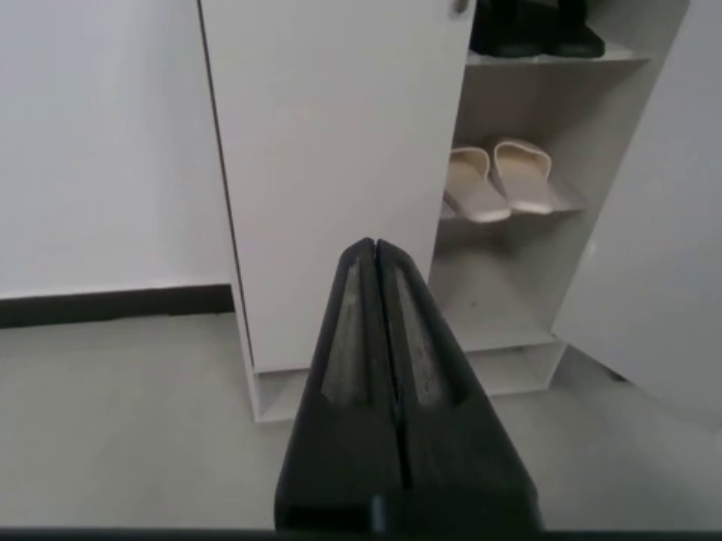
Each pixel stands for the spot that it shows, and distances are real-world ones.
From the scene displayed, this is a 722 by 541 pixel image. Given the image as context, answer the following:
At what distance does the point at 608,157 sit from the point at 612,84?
8.7 cm

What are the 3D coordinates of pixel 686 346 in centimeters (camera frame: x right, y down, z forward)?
(41.1, 9.6, 63.2)

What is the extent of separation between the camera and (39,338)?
879mm

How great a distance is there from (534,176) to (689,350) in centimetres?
30.0

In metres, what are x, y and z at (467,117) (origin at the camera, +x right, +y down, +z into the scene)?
(0.171, -0.248, 0.803)

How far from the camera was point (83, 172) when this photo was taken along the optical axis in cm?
75.3

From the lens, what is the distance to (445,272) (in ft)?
2.87

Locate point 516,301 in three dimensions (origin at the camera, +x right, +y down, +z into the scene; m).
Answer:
(0.257, 0.051, 0.823)

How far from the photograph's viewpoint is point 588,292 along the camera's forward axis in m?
0.70

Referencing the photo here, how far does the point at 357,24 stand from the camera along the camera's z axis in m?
0.46

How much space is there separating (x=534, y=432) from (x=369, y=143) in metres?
0.55

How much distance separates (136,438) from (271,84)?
1.939 ft

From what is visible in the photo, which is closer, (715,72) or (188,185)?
(715,72)

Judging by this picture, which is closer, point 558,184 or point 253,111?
point 253,111

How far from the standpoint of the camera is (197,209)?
828mm

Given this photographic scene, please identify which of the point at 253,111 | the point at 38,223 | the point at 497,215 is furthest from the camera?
the point at 38,223

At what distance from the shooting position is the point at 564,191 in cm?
70.4

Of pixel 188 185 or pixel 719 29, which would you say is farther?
pixel 188 185

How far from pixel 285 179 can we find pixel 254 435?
17.23 inches

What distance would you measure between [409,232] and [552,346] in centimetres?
33.8

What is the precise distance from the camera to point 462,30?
47.7 cm

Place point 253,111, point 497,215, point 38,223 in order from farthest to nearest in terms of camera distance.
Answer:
1. point 38,223
2. point 497,215
3. point 253,111

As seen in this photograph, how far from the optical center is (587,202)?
67.7 cm
